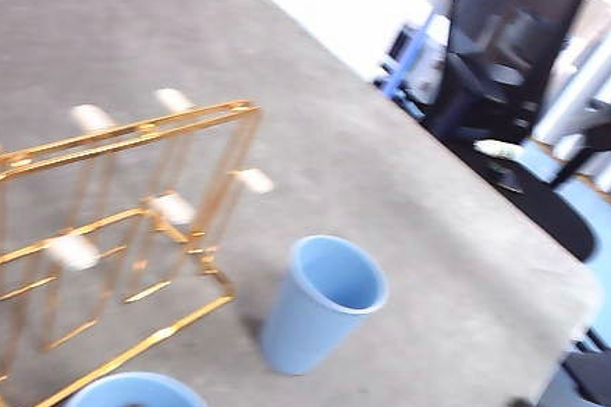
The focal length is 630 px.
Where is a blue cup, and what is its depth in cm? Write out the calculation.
Position in the image: (333, 286)
Endpoints: (261, 344), (363, 251)
Size in the image = sqrt((363 - 261)^2 + (344 - 251)^2) = 138 px
Actual size: about 12.2 cm
Depth = focal length * actual size / size in the image = 630 * 12.2 / 138 = 55.7 cm
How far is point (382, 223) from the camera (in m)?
0.787
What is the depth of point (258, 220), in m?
0.683
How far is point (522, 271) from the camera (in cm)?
85.7
